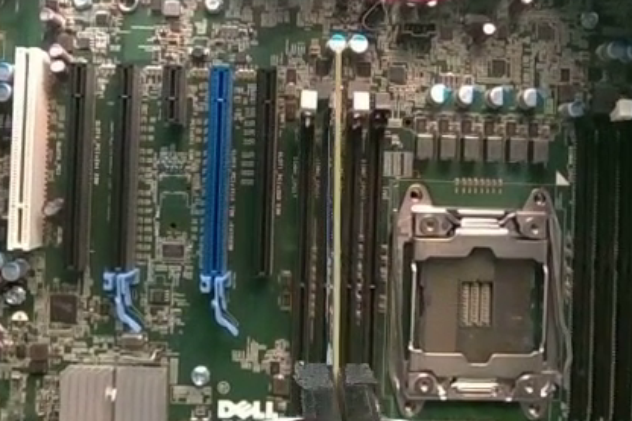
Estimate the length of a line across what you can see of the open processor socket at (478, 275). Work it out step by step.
Real size ≈ 8.5 cm
Endpoints: (474, 399), (481, 208)
Size in the image = sqrt((481 - 474)^2 + (399 - 208)^2) = 191 px
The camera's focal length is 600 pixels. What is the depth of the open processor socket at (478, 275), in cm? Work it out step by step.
Distance from the camera = focal length * real size / size in the image = 600 * 8.5 / 191 = 26.7 cm
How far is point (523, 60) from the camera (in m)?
0.273
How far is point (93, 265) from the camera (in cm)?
26.6
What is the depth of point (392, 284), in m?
0.267
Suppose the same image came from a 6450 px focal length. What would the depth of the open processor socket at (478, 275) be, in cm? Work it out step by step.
Distance from the camera = focal length * real size / size in the image = 6450 * 8.5 / 191 = 287.0 cm
